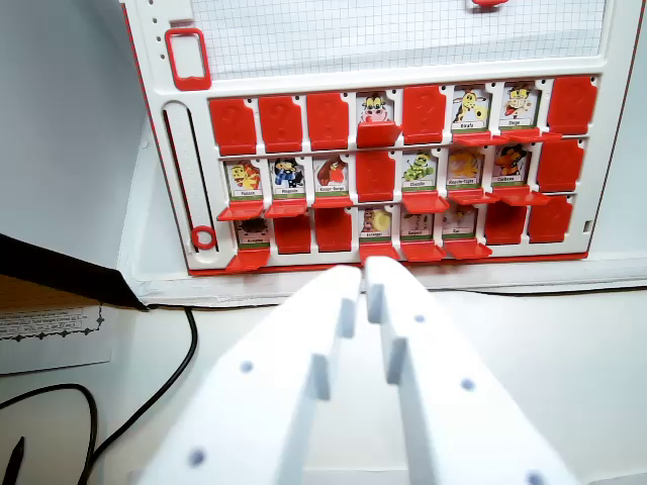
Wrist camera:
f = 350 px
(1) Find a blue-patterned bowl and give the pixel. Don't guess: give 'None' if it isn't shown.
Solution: None
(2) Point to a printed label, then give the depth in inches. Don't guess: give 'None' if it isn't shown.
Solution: x=52, y=322, 12 in
